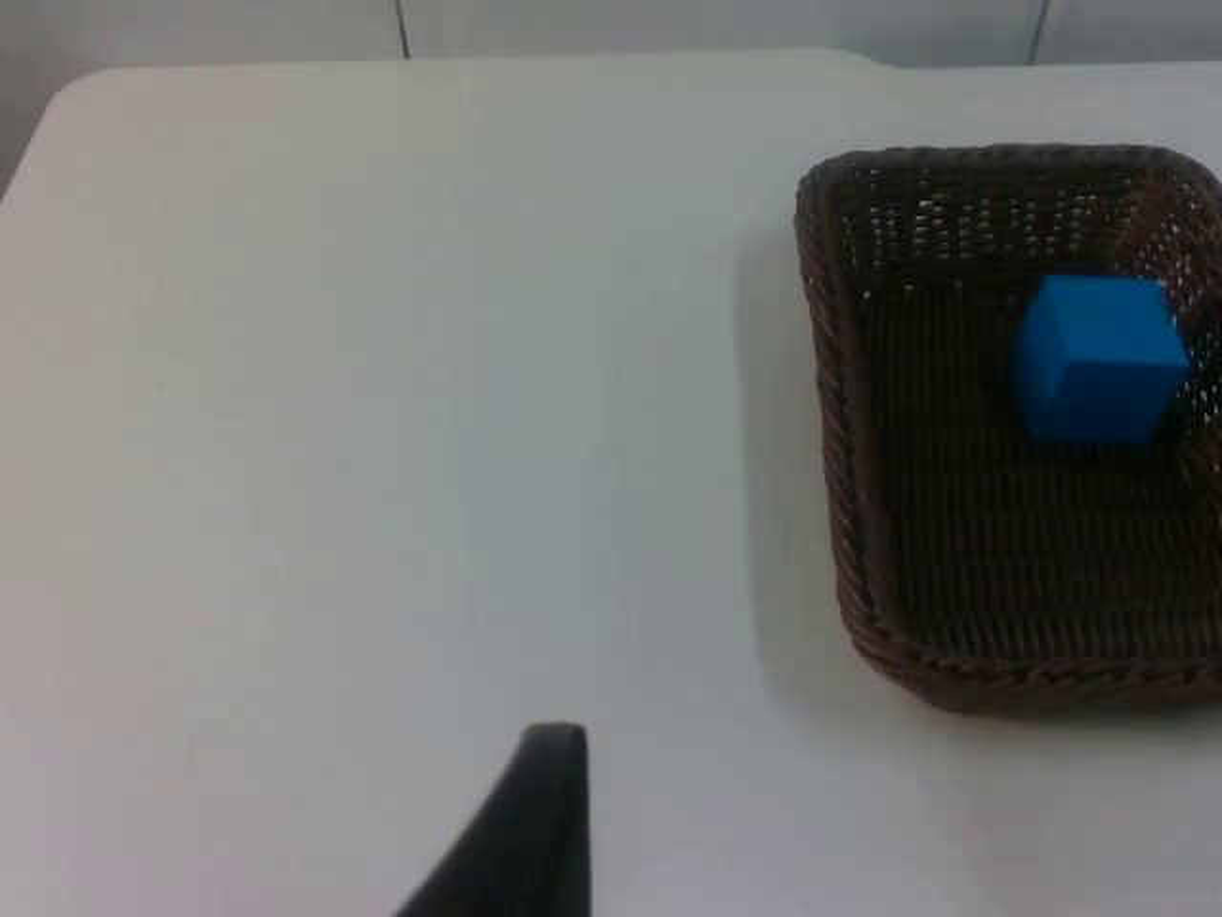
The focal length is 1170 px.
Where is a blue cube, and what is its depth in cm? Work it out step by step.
Location: (1096, 360)
Endpoints: (1098, 445), (1103, 278)
Size in the image = √((1103 − 1098)² + (445 − 278)²) = 167 px
True size ≈ 7.0 cm
Depth = focal length × true size ÷ size in the image = 1170 × 7.0 ÷ 167 = 49.0 cm
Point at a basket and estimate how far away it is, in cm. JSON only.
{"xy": [825, 381], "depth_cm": 46.6}
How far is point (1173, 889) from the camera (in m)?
0.398
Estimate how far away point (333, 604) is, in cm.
47.9
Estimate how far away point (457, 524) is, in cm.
50.5
